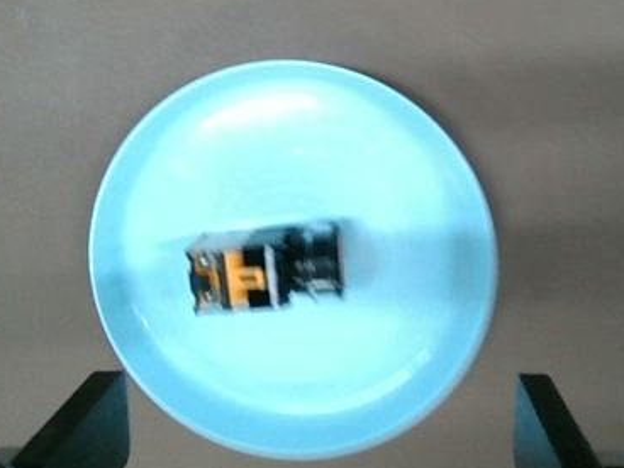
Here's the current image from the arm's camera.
Next target the light blue plate at (307, 129): what gripper-frame move gets the fingertips there, in mm? Positive means right and down and forward. -> -15, -64, 142
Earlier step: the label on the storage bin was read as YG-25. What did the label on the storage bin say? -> YG-25
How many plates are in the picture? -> One plate
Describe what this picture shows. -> A small black and orange electrical-looking part lies on a round light blue plate on a brownish-grey surface, with two dark gripper fingers at the lower corners.
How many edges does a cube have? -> 12 edges
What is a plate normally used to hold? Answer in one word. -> Food
